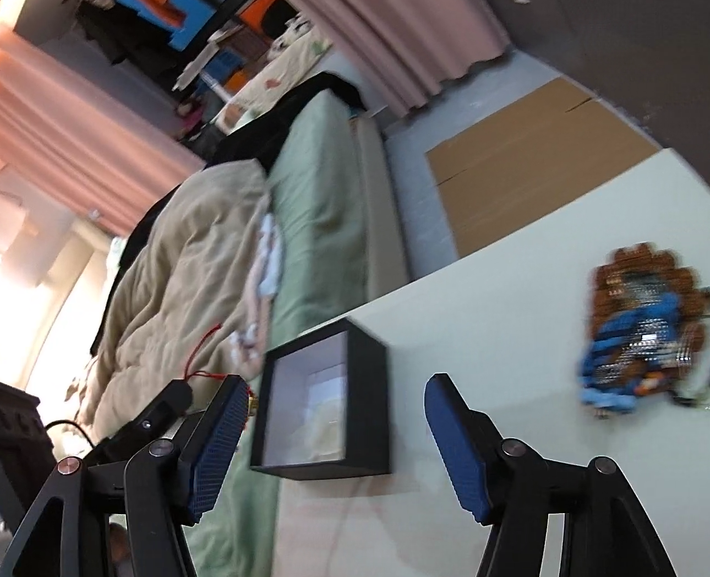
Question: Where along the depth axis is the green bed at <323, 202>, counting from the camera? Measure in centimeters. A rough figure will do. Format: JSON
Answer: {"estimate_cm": 65}

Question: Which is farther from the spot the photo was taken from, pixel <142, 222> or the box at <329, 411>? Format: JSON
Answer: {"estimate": "pixel <142, 222>"}

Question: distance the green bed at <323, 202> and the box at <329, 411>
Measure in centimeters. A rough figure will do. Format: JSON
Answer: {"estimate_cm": 46}

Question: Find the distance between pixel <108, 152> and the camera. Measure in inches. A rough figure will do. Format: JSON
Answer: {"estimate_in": 59}

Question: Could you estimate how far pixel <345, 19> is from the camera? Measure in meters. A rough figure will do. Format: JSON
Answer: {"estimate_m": 1.08}

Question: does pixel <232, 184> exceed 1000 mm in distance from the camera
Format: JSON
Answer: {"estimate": false}

